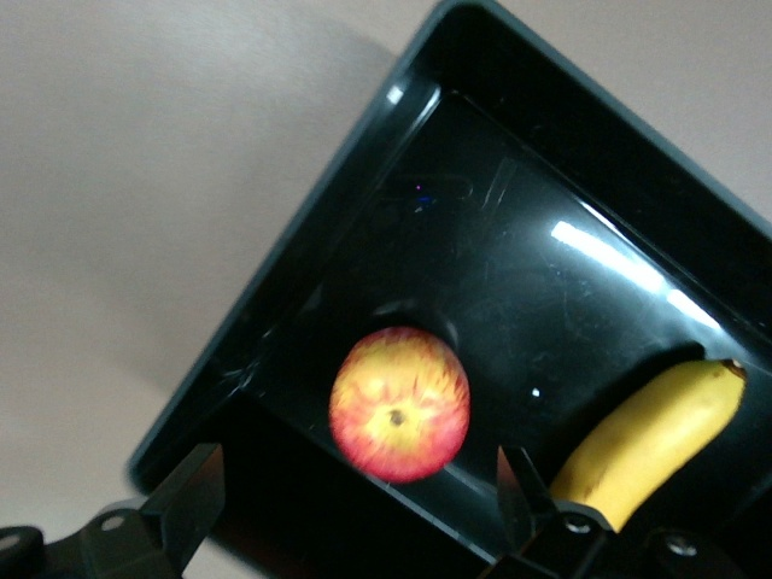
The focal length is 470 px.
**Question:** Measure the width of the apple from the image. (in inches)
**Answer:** 2.8 inches.

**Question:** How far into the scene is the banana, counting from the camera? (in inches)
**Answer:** 9.6 inches.

